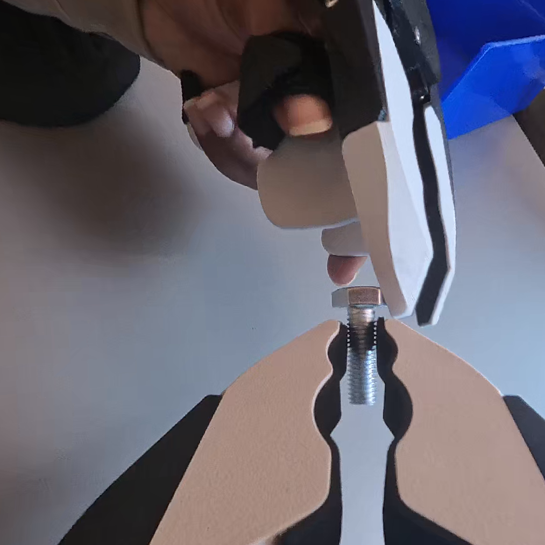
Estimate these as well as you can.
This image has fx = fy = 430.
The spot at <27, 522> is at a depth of 16 centimetres.
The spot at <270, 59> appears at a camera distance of 16 centimetres.
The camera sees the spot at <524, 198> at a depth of 40 centimetres.
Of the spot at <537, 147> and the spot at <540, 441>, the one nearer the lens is the spot at <540, 441>.
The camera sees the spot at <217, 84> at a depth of 22 centimetres.
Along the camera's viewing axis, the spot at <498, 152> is 44 centimetres out.
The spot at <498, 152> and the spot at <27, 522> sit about 47 centimetres from each other.
